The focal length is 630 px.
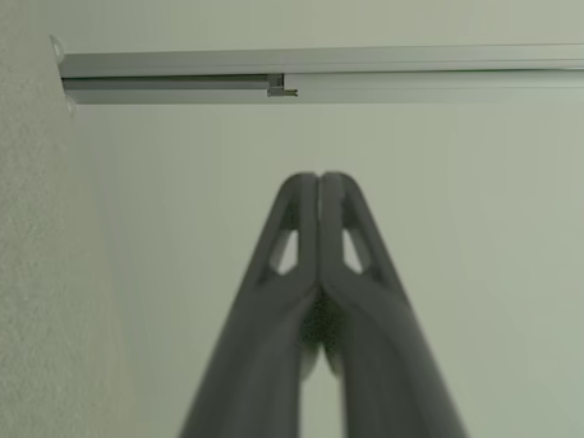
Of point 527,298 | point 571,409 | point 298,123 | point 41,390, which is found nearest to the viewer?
point 41,390

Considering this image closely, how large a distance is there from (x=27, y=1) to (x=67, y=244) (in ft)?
0.47

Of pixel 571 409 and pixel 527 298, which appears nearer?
pixel 527 298

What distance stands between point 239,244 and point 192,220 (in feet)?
0.23

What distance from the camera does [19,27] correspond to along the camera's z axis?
0.33 meters

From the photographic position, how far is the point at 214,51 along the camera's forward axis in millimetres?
693

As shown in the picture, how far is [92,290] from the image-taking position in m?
0.43

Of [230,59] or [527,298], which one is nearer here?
[230,59]

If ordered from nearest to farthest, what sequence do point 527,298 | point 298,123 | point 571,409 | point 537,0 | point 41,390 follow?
point 41,390 < point 537,0 < point 298,123 < point 527,298 < point 571,409

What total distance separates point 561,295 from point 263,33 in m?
0.53

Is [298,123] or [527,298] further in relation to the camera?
[527,298]

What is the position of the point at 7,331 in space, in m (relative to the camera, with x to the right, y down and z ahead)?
(-0.137, 0.054, 0.318)

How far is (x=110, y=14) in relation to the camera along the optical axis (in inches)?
26.71

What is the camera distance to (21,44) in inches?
13.08

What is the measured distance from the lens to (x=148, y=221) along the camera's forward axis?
0.82 metres

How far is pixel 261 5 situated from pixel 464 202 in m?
0.35

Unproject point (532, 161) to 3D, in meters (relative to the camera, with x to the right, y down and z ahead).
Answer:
(0.293, -0.070, 0.740)

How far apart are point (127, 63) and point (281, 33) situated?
18.1 centimetres

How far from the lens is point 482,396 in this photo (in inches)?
37.42

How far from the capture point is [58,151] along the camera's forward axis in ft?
1.25

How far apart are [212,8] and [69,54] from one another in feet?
0.57

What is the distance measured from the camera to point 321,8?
0.66m

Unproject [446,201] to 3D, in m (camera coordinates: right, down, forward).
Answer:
(0.195, -0.023, 0.778)
